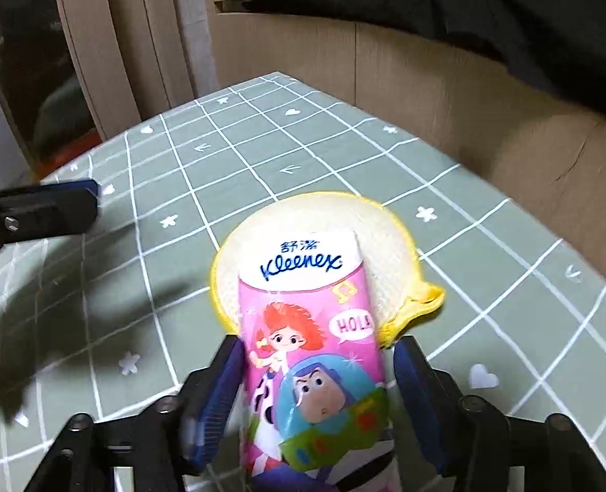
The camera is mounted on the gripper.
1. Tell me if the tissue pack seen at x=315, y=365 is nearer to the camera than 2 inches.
No.
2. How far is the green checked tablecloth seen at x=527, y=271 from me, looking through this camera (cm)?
It's 15.2 centimeters away.
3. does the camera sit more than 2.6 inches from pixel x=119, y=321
Yes.
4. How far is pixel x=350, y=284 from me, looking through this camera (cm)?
It's 11.9 centimeters away.
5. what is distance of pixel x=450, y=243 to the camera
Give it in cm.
I'd say 17.5 centimeters.
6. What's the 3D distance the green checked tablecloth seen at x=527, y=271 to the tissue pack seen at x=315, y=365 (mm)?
Roughly 140 millimeters.
